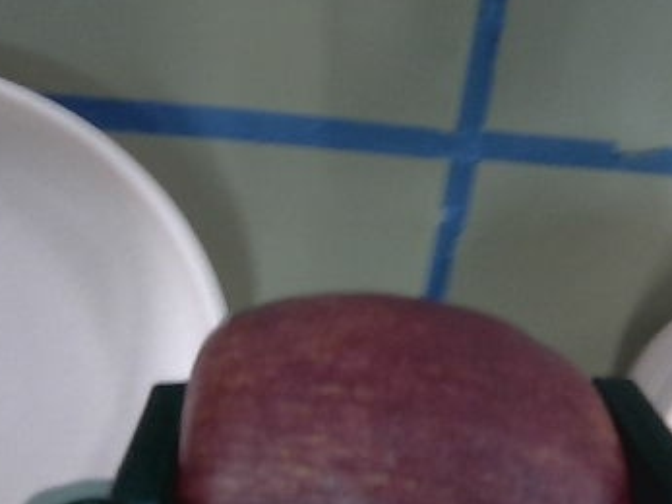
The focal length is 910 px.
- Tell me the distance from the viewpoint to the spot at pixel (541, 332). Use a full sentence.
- The spot at pixel (541, 332) sits 32.5 cm from the camera.
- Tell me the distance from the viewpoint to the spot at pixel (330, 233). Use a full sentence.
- The spot at pixel (330, 233) sits 29.4 cm from the camera.
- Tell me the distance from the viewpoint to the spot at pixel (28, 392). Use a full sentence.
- The spot at pixel (28, 392) sits 28.2 cm from the camera.
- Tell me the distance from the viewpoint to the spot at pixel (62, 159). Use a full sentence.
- The spot at pixel (62, 159) sits 25.0 cm from the camera.
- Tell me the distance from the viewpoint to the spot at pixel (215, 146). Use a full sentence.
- The spot at pixel (215, 146) sits 27.6 cm from the camera.
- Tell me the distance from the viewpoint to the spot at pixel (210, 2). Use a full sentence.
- The spot at pixel (210, 2) sits 26.1 cm from the camera.
